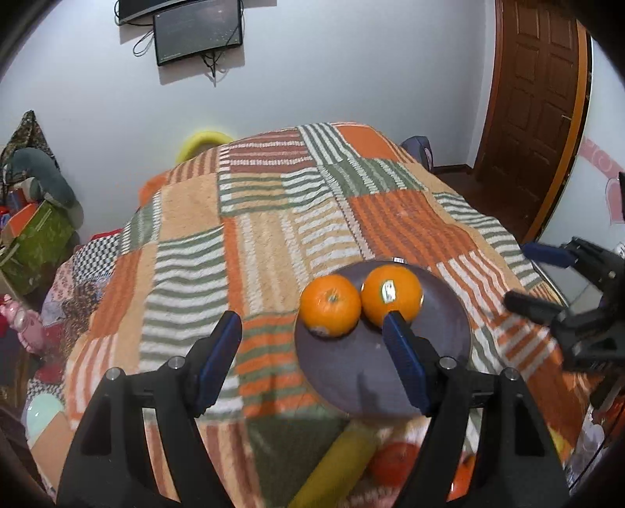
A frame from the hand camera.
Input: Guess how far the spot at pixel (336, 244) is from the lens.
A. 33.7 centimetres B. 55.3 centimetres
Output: A
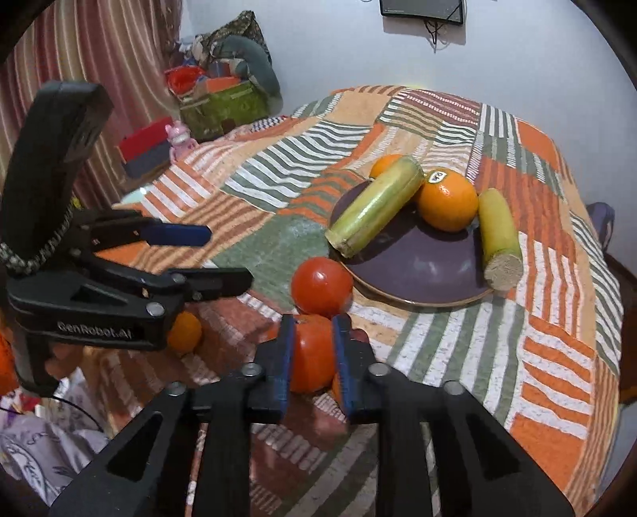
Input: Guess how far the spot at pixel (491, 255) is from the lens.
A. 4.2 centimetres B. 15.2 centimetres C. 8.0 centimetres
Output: B
